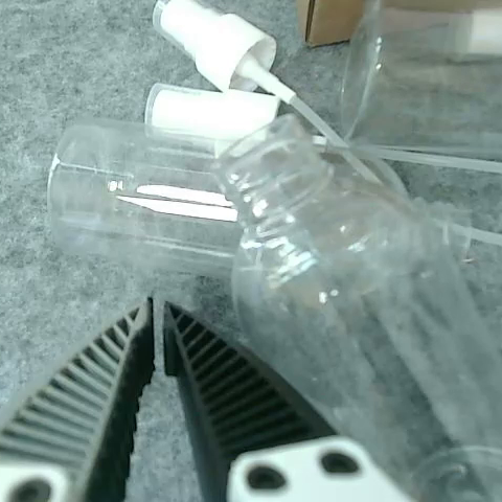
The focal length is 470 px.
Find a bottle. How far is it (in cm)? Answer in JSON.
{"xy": [377, 350], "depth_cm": 13.7}
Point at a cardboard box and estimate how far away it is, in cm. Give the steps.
Position in the image: (328, 21)
Endpoints: (299, 23), (358, 23)
Span in pixels = 358 − 299 = 59 px
True span ≈ 2.1 cm
Distance = focal length × true span ÷ span in pixels = 470 × 2.1 ÷ 59 = 16.7 cm
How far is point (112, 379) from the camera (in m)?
0.098
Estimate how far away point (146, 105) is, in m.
0.168
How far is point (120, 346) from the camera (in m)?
0.112
